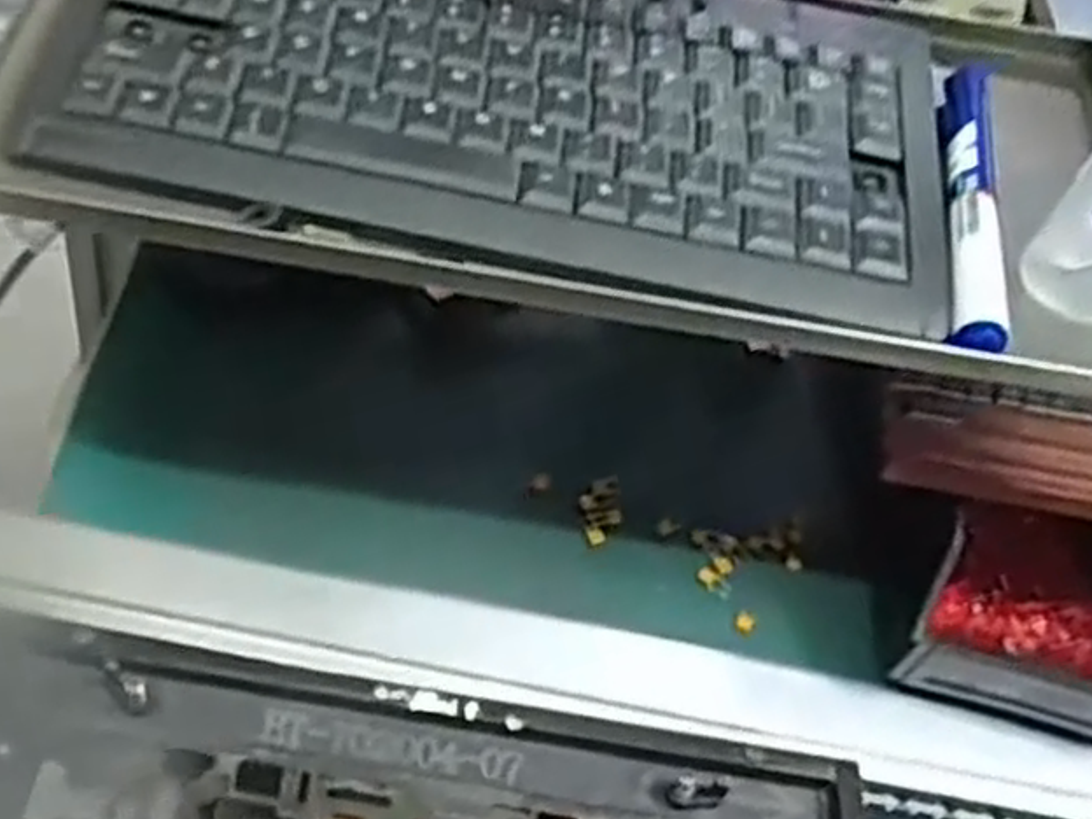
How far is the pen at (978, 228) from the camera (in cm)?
40.0
